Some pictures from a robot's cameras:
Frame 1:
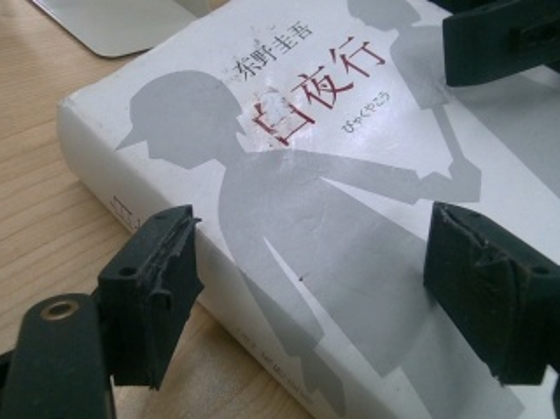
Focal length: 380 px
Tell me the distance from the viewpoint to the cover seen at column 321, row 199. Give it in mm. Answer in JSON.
{"estimate_mm": 108}
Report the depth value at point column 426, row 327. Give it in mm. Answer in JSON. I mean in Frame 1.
{"estimate_mm": 92}
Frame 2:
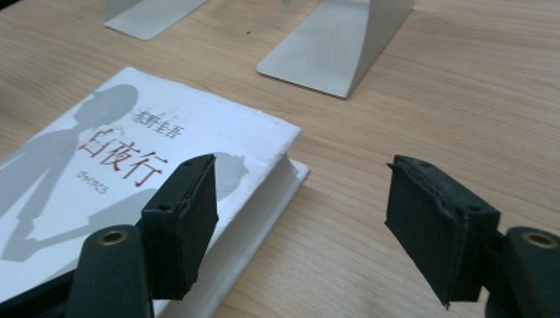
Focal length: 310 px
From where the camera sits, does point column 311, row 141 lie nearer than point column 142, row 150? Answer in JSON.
{"estimate": false}
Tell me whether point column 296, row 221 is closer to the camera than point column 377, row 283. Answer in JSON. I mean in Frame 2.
{"estimate": false}
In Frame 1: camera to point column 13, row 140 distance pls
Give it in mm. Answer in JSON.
{"estimate_mm": 162}
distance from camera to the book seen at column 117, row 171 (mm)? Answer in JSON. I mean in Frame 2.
{"estimate_mm": 153}
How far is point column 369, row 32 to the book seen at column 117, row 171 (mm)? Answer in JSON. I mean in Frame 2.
{"estimate_mm": 177}
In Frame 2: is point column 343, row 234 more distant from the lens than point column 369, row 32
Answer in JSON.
{"estimate": false}
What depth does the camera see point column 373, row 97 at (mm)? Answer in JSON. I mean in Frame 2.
{"estimate_mm": 217}
